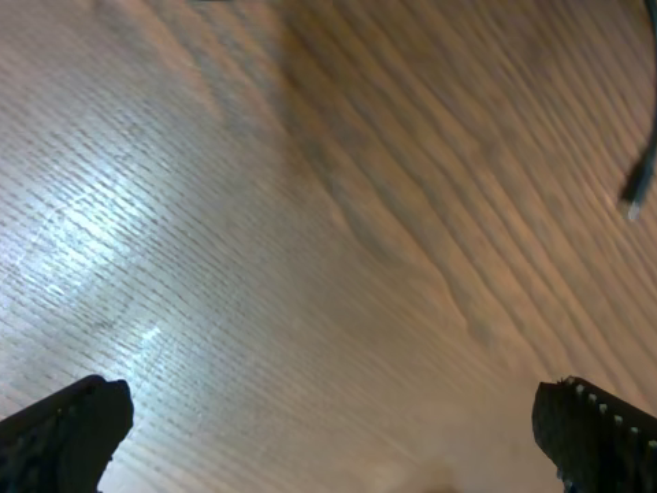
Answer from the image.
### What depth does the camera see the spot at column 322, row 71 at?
18.3 centimetres.

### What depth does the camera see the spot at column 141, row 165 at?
18.5 centimetres.

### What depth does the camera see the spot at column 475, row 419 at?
26.4 centimetres.

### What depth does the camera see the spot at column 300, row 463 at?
25.6 centimetres.

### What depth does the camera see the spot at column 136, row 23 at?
16.7 centimetres.

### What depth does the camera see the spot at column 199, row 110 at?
18.1 centimetres.

